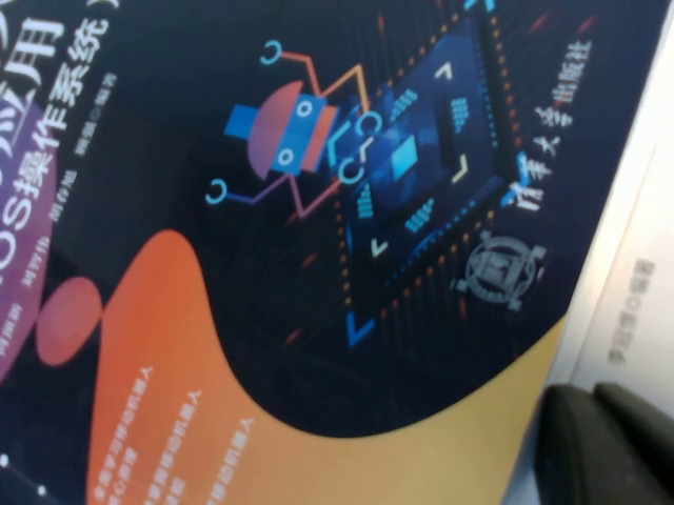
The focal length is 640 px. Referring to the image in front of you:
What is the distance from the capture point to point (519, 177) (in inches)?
4.91

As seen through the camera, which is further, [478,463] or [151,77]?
[151,77]

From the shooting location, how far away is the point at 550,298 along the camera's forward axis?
119 millimetres

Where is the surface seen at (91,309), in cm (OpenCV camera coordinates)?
(-6.4, 1.2, 17.0)

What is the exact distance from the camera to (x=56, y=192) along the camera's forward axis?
18.3cm

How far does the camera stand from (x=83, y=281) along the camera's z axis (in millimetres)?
172

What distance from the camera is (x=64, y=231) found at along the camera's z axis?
179 millimetres

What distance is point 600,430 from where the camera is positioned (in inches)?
3.85

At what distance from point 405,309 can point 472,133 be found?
0.126ft

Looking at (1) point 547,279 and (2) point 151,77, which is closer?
(1) point 547,279

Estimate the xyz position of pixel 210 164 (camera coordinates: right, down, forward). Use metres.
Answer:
(-0.031, -0.025, 0.159)

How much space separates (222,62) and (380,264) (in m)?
0.070

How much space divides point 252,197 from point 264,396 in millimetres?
47

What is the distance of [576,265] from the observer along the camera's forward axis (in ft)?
0.389

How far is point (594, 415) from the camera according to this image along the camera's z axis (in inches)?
4.05

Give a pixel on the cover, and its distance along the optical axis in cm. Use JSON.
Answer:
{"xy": [315, 211], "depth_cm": 14.3}
